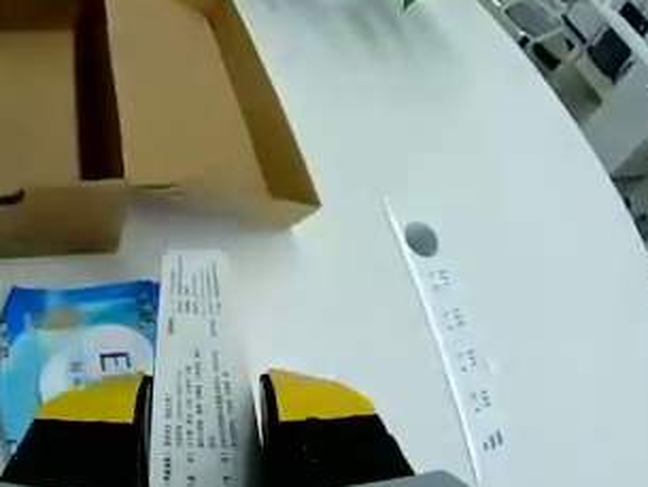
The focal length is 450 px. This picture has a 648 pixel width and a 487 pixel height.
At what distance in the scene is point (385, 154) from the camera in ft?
1.601

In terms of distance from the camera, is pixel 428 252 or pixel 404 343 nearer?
pixel 404 343

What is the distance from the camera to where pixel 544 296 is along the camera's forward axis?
0.491 meters

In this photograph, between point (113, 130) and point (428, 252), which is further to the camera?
point (428, 252)

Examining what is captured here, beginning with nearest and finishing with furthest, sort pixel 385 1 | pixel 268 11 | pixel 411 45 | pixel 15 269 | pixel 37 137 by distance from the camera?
pixel 15 269 → pixel 37 137 → pixel 268 11 → pixel 411 45 → pixel 385 1

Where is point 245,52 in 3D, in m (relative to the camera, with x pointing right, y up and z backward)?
(-0.074, 0.194, -0.420)

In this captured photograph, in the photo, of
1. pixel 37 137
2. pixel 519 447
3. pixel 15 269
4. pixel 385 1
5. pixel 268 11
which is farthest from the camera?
pixel 385 1

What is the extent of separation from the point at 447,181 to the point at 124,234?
36.1 centimetres

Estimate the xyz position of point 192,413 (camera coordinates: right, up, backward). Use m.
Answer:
(-0.030, -0.042, -0.101)

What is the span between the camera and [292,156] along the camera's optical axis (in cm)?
37.1

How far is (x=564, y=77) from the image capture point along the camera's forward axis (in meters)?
3.252

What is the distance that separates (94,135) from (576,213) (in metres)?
0.662

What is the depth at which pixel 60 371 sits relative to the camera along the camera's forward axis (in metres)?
0.214

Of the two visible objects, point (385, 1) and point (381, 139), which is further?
point (385, 1)

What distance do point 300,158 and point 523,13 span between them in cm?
260.3

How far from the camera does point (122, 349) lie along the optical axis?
0.788ft

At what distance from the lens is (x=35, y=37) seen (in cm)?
36.1

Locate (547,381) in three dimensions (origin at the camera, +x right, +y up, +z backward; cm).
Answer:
(24.9, -15.3, -43.0)

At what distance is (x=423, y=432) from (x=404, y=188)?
0.248m

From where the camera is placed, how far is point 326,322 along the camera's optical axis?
0.356m

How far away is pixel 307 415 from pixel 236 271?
0.853 ft

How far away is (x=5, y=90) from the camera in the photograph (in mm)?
317

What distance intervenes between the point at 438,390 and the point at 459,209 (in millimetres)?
211
